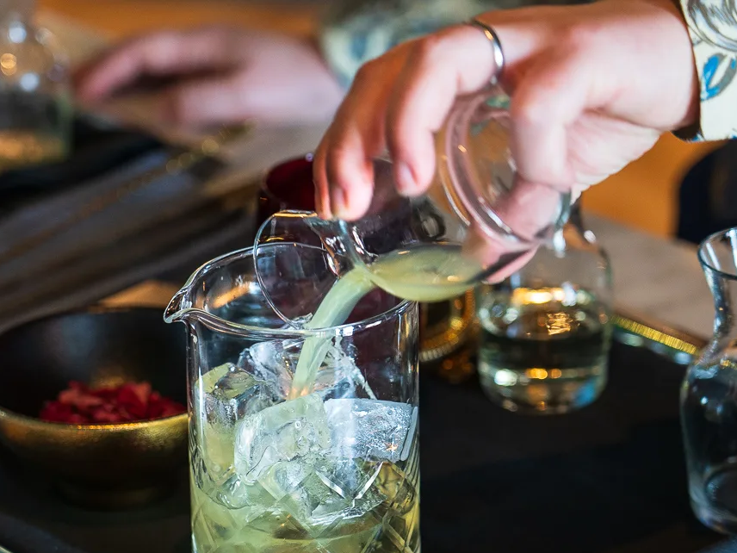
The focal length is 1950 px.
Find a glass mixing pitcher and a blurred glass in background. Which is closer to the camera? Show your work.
Glass mixing pitcher: pixel (299, 456), depth ≈ 73.2 cm
Blurred glass in background: pixel (548, 326), depth ≈ 91.4 cm
Compare the depths: 73.2 < 91.4
Closer to the camera: glass mixing pitcher
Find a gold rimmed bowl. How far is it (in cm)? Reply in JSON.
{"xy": [93, 364], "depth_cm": 89.7}
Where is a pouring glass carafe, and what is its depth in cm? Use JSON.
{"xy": [426, 224], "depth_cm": 73.9}
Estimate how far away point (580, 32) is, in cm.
80.2
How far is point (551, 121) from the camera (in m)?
0.766
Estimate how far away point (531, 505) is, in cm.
84.1
